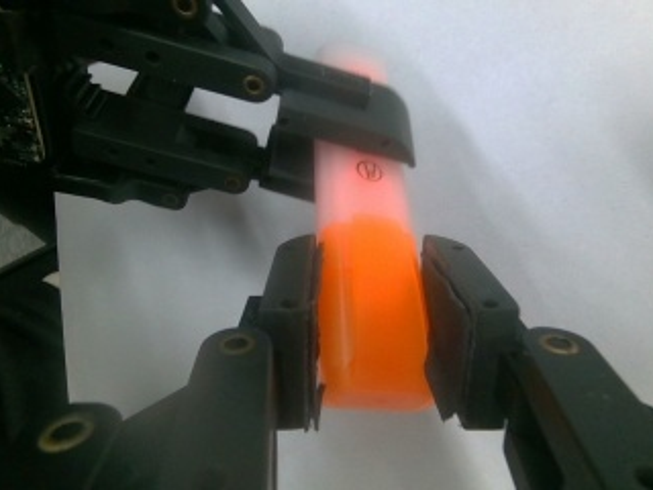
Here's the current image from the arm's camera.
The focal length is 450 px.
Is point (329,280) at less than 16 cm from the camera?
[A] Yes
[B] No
A
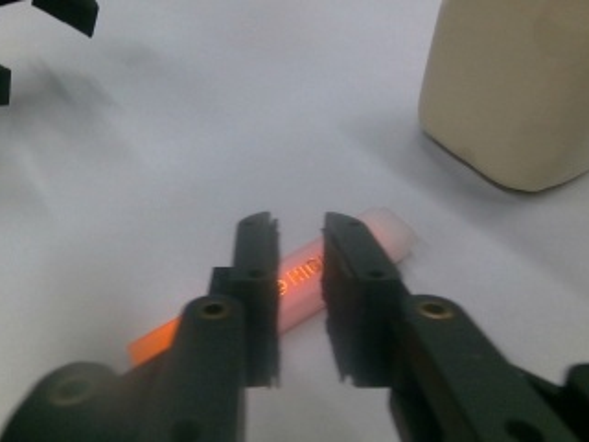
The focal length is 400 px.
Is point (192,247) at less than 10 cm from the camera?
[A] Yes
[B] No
B
